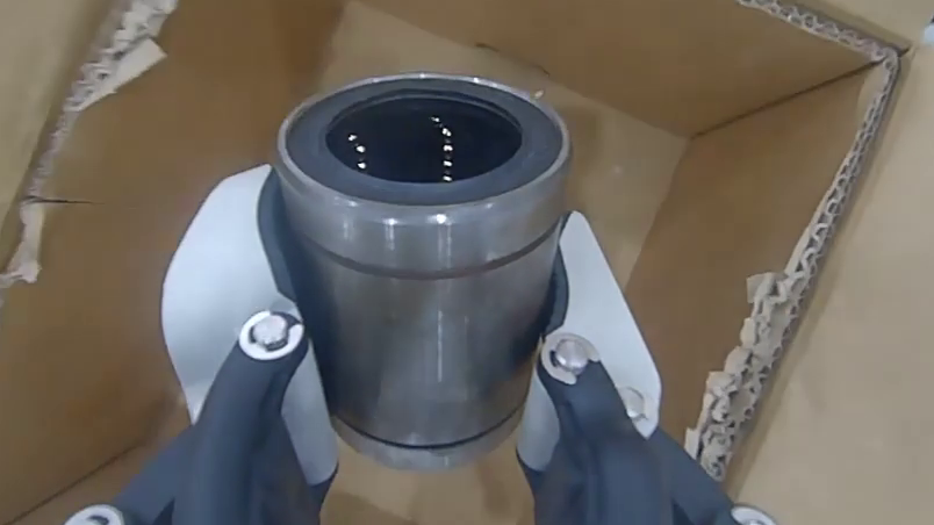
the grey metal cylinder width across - 0.05 m.
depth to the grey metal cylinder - 0.09 m.
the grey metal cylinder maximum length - 0.08 m.
